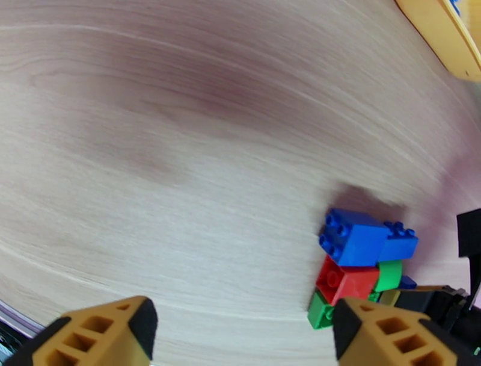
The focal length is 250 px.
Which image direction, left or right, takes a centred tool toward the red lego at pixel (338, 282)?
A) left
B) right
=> B) right
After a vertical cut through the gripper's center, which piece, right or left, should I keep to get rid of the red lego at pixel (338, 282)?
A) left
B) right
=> A) left
